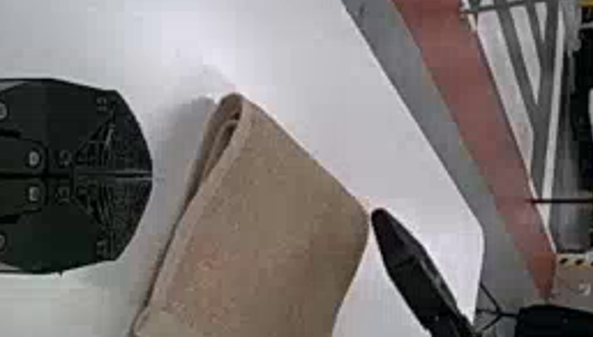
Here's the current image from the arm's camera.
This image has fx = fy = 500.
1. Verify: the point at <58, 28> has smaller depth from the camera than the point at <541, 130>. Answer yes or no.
yes
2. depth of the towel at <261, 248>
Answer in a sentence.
The camera is separated from the towel at <261, 248> by 35.3 cm.
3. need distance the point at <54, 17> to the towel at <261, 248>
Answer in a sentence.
Measured in 3D, the distance from the point at <54, 17> to the towel at <261, 248> is 19.0 cm.
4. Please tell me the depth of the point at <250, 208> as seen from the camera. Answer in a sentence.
From the look of it, the point at <250, 208> is 34.2 cm from the camera.
